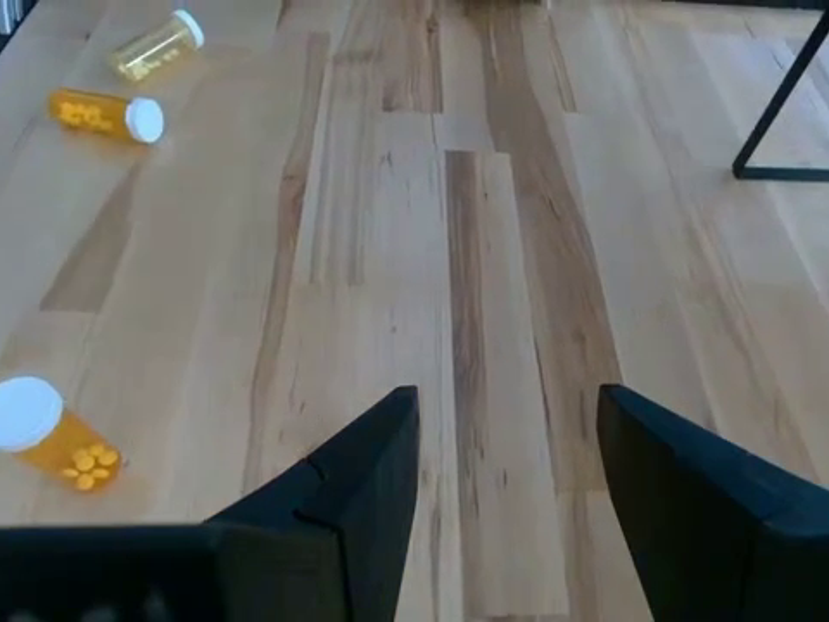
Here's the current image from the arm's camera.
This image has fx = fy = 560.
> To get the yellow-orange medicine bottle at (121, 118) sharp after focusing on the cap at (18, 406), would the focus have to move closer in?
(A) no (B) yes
A
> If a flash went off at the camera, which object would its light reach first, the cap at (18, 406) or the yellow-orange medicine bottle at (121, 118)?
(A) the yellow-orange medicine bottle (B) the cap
B
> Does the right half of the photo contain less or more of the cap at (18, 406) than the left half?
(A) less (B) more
A
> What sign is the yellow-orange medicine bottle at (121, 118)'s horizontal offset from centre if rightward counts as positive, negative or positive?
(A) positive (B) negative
B
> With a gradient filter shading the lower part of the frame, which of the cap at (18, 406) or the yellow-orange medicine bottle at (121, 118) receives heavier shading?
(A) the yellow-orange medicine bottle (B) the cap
B
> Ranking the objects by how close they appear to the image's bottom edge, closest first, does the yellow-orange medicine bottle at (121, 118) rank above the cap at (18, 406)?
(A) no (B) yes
A
